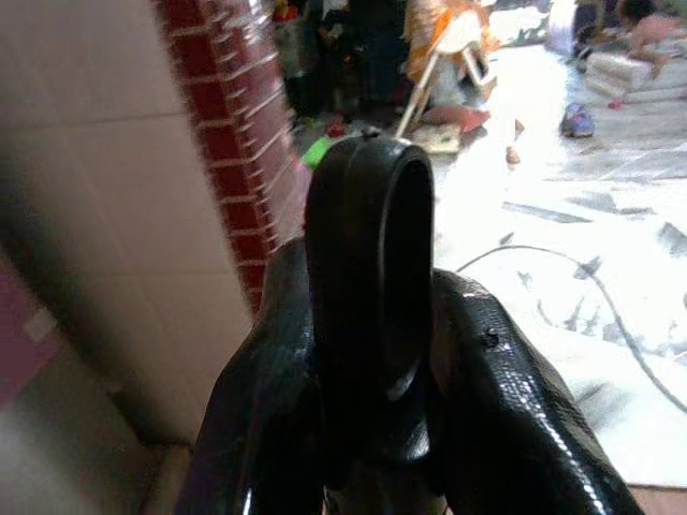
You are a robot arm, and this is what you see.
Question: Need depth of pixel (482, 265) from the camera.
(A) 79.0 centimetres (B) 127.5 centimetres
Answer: (B) 127.5 centimetres

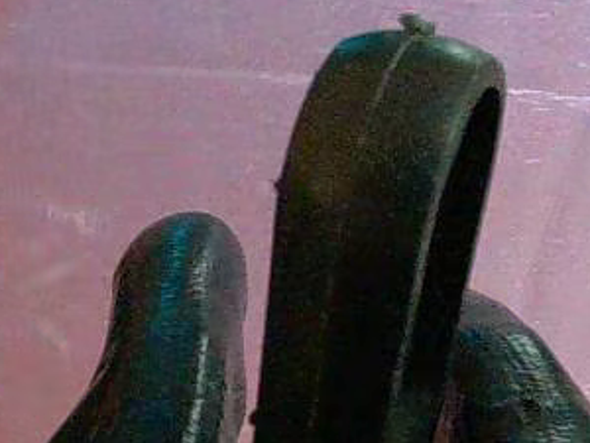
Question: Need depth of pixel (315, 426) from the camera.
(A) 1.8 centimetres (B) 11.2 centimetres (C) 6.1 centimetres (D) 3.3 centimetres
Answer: (C) 6.1 centimetres

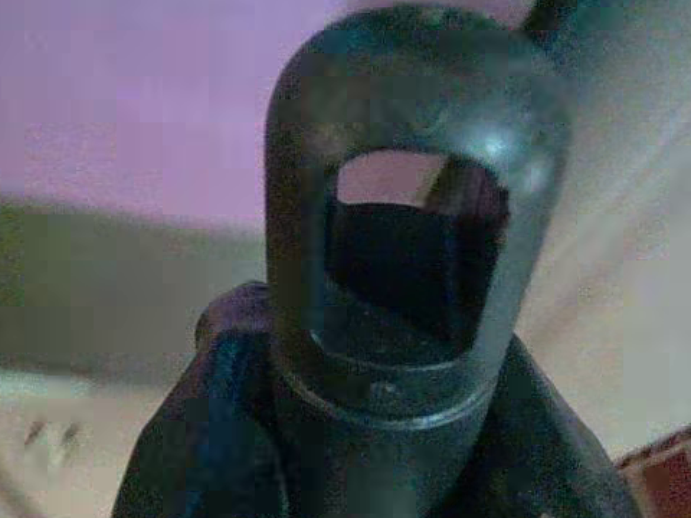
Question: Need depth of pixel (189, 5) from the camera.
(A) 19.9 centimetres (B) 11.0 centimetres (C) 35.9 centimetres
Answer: (C) 35.9 centimetres

